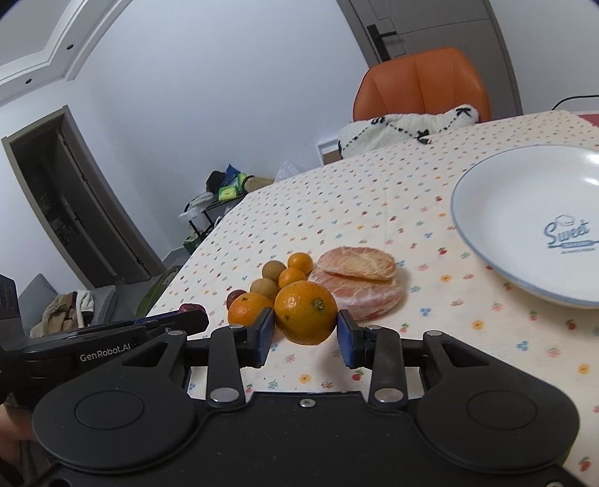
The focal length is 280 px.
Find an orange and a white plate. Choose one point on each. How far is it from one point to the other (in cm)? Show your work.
Orange: pixel (304, 306), depth ≈ 13.4 cm
White plate: pixel (525, 208), depth ≈ 19.2 cm
Difference across the image ≈ 20.5 cm
Depth difference = 19.2 - 13.4 = 5.8 cm
Straight-line distance = √(difference across the image² + depth difference²) = √(20.5² + 5.8²) = 21.3 cm
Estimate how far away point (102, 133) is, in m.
1.966
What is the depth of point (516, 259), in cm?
16.3
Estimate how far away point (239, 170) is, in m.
1.966
